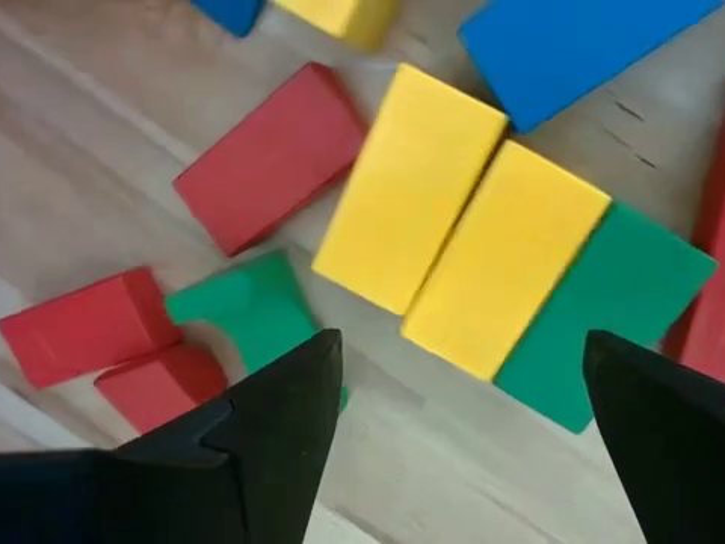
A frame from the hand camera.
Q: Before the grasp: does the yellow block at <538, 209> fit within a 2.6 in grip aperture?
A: yep
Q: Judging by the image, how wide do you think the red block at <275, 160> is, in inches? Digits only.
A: 1.2
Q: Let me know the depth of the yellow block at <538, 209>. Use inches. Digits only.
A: 5.0
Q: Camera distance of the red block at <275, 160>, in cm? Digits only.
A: 14.7
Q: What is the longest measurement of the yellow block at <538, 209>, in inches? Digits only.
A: 2.4
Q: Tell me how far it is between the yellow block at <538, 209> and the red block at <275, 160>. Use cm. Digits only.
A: 7.9
